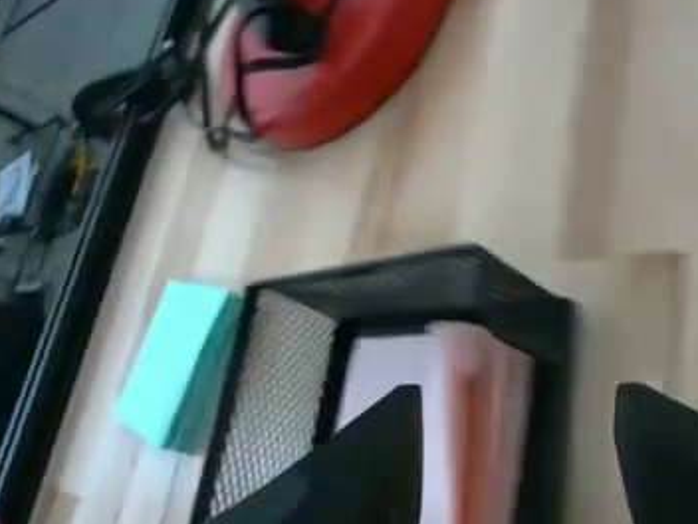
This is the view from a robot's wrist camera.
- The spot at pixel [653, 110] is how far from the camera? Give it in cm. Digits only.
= 20.9
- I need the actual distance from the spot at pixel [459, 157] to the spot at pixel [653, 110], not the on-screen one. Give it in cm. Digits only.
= 8.2
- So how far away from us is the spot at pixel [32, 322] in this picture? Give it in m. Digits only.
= 2.725
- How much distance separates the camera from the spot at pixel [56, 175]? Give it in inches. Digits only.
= 122.3
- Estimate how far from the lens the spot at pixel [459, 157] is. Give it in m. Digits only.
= 0.266
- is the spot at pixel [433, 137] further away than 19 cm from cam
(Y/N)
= Y
